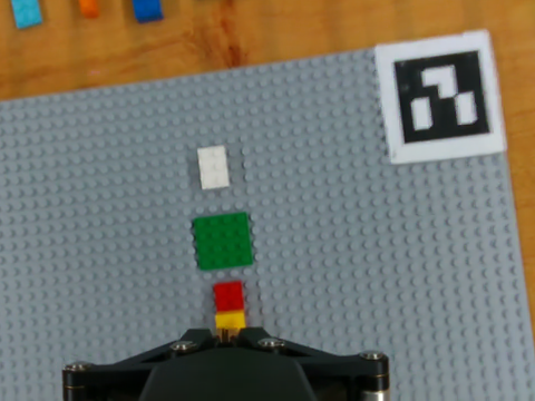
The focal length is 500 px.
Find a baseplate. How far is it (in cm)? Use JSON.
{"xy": [48, 284], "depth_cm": 30.7}
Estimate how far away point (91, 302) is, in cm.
30.2
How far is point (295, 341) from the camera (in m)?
0.293
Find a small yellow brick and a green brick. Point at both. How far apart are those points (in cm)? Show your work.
Small yellow brick: pixel (229, 319), depth: about 28.2 cm
Green brick: pixel (223, 246), depth: about 29.5 cm
Offset in the image plane: about 4.0 cm
Depth offset = 29.5 - 28.2 = 1.3 cm
Total distance = sqrt(offset in the image plane^2 + depth offset^2) = sqrt(4.0^2 + 1.3^2) = 4.2 cm
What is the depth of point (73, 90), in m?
0.313
